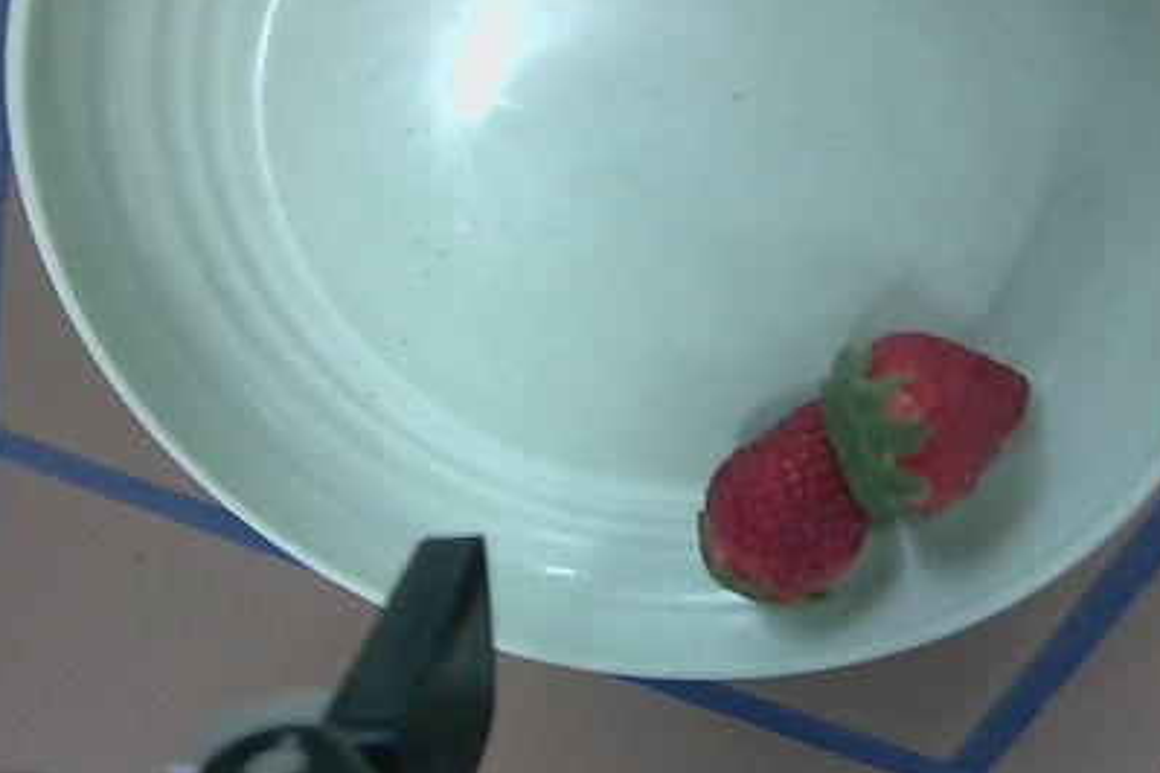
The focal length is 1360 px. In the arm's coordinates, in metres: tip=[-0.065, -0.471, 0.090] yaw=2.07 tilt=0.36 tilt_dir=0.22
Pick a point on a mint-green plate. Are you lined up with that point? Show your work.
Mint-green plate: pixel (580, 4)
Going straight down, the gripper lands at: (881, 219)
Gap right in the picture ≈ -0.048 m
Gap up in the picture ≈ 0.038 m
Picture right, in the arm's axes = (cos(yaw), sin(yaw)) = (cos(2.07), sin(2.07)) = (-0.479, 0.878)
Picture up, in the arm's axes = (-sin(yaw), cos(yaw)) = (-0.878, -0.479)
Move = gap right * picture right + gap up * picture up = -0.048 * (-0.479, 0.878) + 0.038 * (-0.878, -0.479) = (-0.010, -0.060) m
New position = tip + move = (-0.065, -0.471) + (-0.010, -0.060) = (-0.075, -0.531) m
Distance to move = sqrt((-0.010)^2 + (-0.060)^2) = 0.061 m
Lined up (within 0.02 m)? 0.061 >= 0.02, so no
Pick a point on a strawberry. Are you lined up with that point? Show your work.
Strawberry: pixel (923, 411)
Going straight down, the gripper lands at: (881, 219)
Gap right in the picture ≈ 0.008 m
Gap up in the picture ≈ -0.023 m
Picture right, in the arm's axes = (cos(yaw), sin(yaw)) = (cos(2.07), sin(2.07)) = (-0.479, 0.878)
Picture up, in the arm's axes = (-sin(yaw), cos(yaw)) = (-0.878, -0.479)
Move = gap right * picture right + gap up * picture up = 0.008 * (-0.479, 0.878) + (-0.023) * (-0.878, -0.479) = (0.016, 0.018) m
New position = tip + move = (-0.065, -0.471) + (0.016, 0.018) = (-0.049, -0.453) m
Distance to move = sqrt(0.016^2 + 0.018^2) = 0.024 m
Lined up (within 0.02 m)? 0.024 >= 0.02, so no
